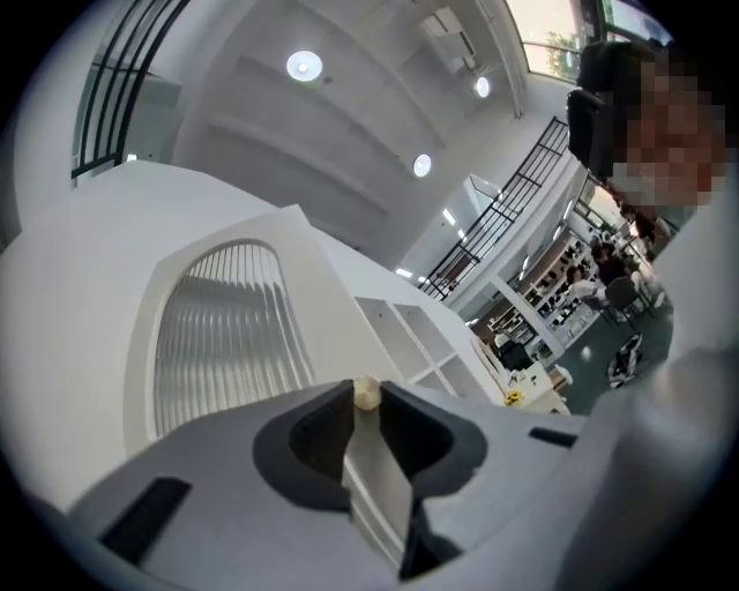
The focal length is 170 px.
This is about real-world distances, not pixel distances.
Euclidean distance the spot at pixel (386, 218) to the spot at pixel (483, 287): 3.68 m.
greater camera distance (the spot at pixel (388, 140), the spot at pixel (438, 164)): The spot at pixel (438, 164).
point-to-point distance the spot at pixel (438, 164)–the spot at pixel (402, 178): 1.28 m.
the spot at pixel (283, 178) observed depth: 3.44 m.
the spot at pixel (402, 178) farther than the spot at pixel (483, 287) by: 0.71 m.
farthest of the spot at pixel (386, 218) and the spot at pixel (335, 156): The spot at pixel (386, 218).
